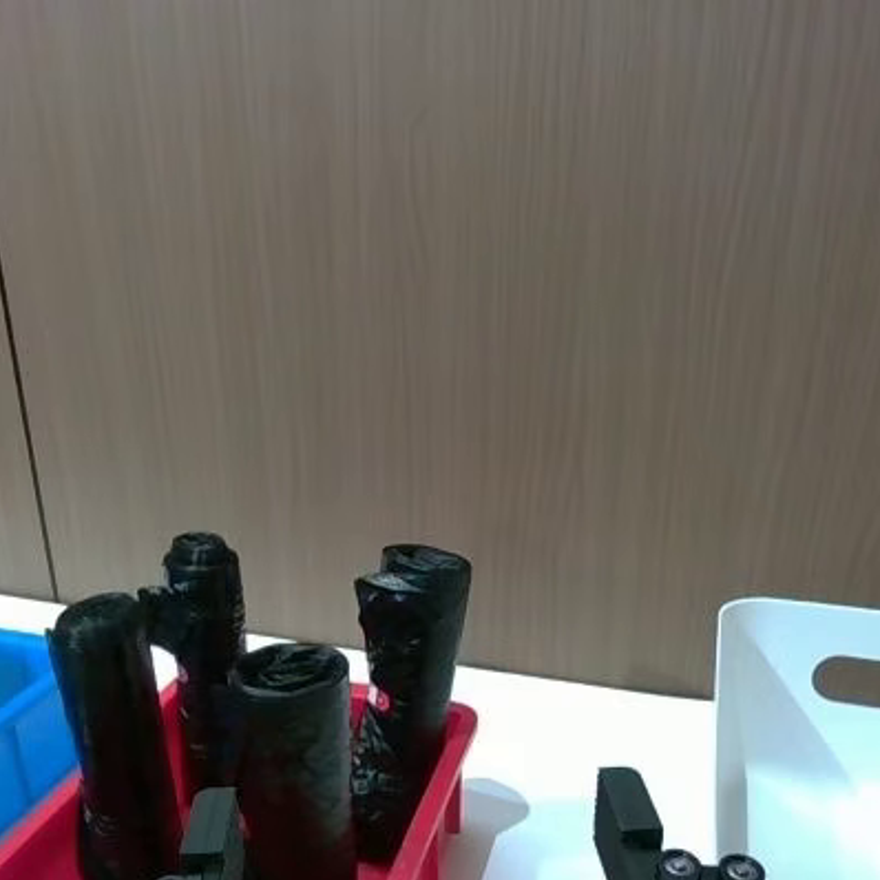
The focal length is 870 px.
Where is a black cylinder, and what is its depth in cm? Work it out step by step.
Position in the image: (129, 819)
Opposite edges: (76, 749), (161, 737)
Span in the image = sqrt((161 - 76)^2 + (749 - 737)^2) = 86 px
Actual span: about 3.6 cm
Depth = focal length * actual span / span in the image = 870 * 3.6 / 86 = 36.4 cm
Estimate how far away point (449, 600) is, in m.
0.422
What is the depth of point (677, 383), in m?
0.545
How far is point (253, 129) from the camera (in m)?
0.569
